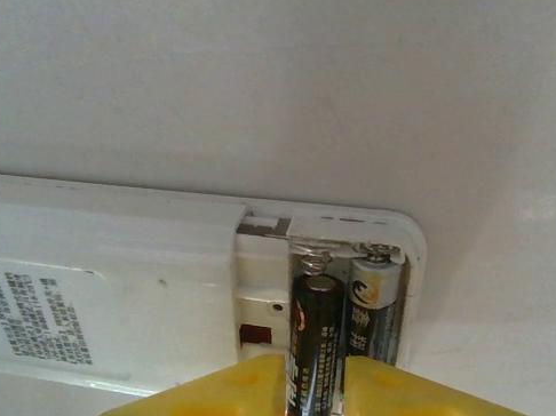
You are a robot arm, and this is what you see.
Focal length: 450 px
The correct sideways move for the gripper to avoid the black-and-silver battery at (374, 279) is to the left.
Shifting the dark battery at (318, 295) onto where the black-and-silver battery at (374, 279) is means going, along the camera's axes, 10 mm right, 3 mm up and 2 mm back.
